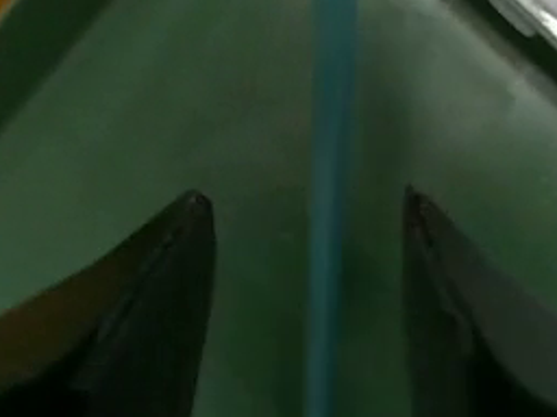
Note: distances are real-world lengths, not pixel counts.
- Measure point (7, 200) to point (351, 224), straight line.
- About 11.0 centimeters
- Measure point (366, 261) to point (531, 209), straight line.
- About 5.2 centimeters
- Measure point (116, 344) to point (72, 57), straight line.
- About 19.2 centimeters
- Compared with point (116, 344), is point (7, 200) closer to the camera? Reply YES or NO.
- NO
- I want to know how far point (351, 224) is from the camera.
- About 26.1 centimeters
